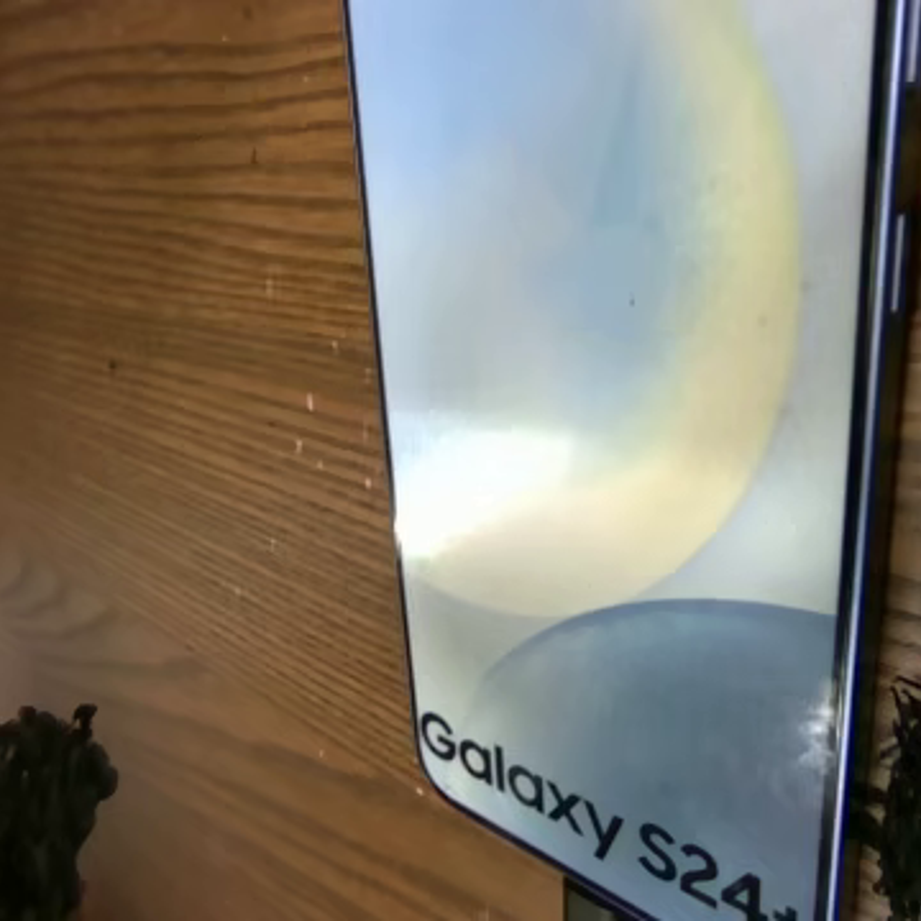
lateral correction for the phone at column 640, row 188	right
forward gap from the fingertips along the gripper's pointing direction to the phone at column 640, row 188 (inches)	1
